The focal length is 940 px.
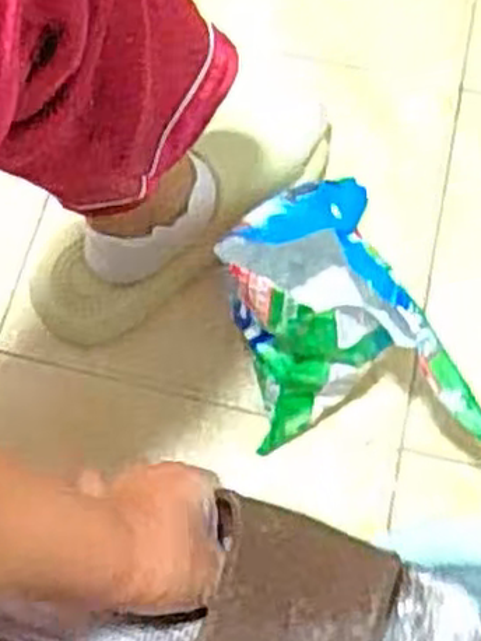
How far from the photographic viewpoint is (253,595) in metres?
0.46

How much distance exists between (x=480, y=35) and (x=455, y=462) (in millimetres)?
375

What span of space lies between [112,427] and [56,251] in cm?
13.9

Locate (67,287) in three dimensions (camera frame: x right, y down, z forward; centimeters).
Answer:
(-13.1, -2.6, 71.8)

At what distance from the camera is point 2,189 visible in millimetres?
713

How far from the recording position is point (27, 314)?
2.378 ft

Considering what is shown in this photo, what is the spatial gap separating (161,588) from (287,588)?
59 millimetres

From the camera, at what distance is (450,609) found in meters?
0.50

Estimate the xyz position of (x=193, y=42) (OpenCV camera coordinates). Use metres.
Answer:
(-0.026, -0.154, 0.510)

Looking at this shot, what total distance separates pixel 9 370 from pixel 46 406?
0.131 feet

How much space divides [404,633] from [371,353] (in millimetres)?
208

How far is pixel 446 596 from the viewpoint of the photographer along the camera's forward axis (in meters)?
0.51

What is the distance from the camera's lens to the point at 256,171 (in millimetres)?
741

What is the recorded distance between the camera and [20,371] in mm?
729

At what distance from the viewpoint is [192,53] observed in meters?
0.51

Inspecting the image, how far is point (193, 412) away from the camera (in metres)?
0.72

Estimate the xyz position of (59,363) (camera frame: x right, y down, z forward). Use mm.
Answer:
(-137, 31, 728)
